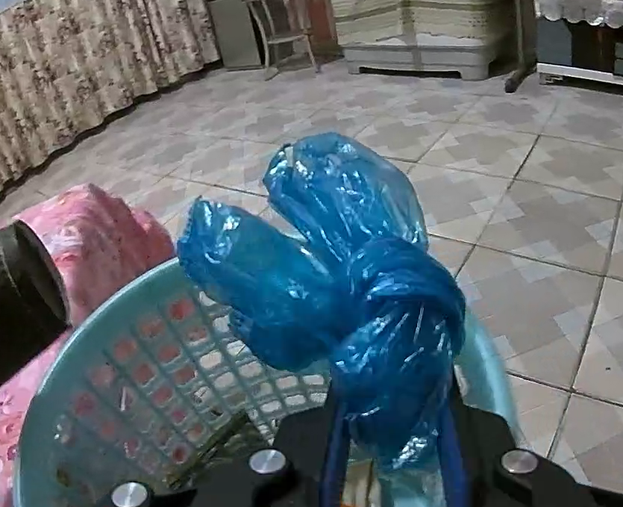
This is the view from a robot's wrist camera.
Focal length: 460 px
Which is closer to where the photo was taken from, the spot at 538,340 or the spot at 157,410?
the spot at 157,410

If I'm looking through this camera, how far away is the spot at 531,40, in inches?
about 67.1 inches

How much farther away does the spot at 604,418 sit than the spot at 182,401, in inches?
about 10.8 inches

